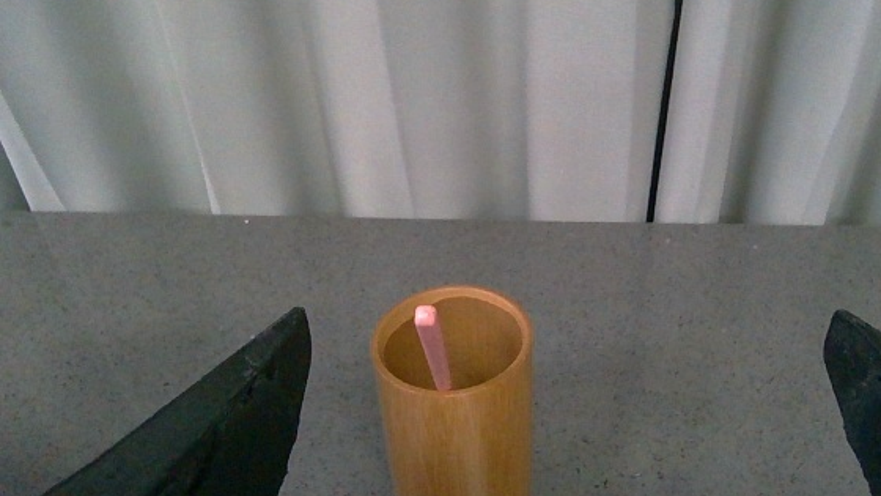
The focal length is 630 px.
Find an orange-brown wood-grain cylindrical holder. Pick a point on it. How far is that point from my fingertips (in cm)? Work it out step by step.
Where the fingertips would meet: at (554, 327), depth ≈ 10.0 cm
Orange-brown wood-grain cylindrical holder: at (453, 446), depth ≈ 29.7 cm
Forward = object depth - fingertip depth = 29.7 - 10.0 = 19.7 cm
Right of the fingertips ≈ -3.2 cm
Down from the fingertips ≈ 10.1 cm
Total distance = √(forward² + right² + down²) = √(19.7² + (-3.2)² + 10.1²) = 22.4 cm
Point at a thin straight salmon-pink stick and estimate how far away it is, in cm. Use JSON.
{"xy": [428, 348], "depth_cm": 23.9}
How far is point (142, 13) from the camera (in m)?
0.584
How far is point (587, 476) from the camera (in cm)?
38.8
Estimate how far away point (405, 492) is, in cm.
33.2
